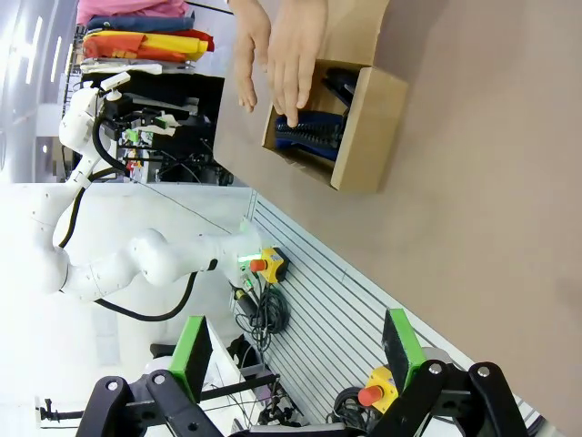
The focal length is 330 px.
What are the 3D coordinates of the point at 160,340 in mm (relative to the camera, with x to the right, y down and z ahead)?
(-1000, 881, 2274)

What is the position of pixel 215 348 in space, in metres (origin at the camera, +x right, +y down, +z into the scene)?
(-0.302, 0.489, 1.229)

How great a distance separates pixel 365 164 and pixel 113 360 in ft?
8.05

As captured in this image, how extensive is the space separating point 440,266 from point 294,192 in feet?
1.19

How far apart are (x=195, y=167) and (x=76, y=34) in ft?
6.52

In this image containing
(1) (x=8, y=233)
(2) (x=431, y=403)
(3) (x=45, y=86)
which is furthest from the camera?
(3) (x=45, y=86)

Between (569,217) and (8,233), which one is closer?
(569,217)

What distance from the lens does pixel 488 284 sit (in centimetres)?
35.4

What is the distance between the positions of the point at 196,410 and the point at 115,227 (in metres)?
2.00

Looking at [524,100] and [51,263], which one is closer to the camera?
[524,100]

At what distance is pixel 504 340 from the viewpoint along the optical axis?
1.084ft

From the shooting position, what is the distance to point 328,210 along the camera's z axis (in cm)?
60.4

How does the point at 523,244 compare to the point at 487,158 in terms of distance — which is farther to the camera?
the point at 487,158

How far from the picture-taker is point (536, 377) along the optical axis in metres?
0.28

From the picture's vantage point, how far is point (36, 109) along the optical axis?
435.1 cm

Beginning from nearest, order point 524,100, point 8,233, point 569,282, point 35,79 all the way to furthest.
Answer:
point 569,282
point 524,100
point 8,233
point 35,79

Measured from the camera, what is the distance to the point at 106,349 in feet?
6.72

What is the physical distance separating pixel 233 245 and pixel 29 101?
5.30m

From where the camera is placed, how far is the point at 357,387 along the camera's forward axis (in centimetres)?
71.4

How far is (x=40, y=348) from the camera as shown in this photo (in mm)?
1705

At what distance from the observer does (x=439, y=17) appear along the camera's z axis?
37.8cm

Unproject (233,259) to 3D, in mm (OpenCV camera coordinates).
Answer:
(-182, 105, 1008)

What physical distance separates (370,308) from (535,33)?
60.9 centimetres
